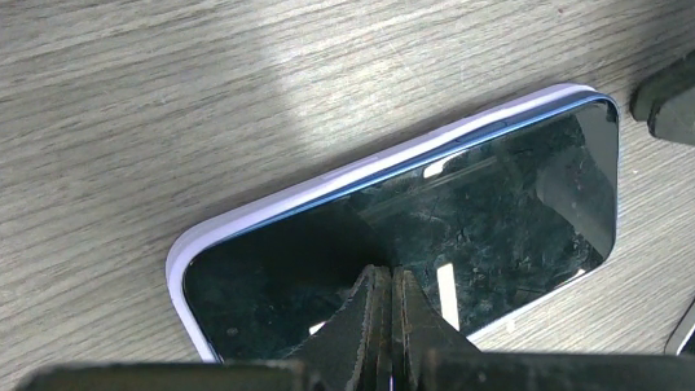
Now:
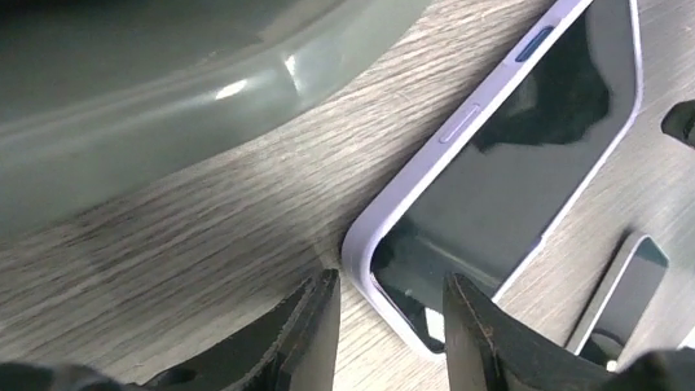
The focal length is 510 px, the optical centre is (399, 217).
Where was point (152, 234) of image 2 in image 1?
out of view
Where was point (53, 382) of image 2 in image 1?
on the gripper
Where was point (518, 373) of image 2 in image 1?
on the gripper
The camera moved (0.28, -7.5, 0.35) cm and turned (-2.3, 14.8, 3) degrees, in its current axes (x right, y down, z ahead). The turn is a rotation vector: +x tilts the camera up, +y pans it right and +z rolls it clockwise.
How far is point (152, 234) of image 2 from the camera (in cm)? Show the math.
In image 1: out of view, so can't triangulate
Estimated depth ≈ 11.4 cm
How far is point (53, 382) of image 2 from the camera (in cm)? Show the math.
In image 1: it moves with the camera, so can't triangulate
Estimated depth ≈ 3.3 cm
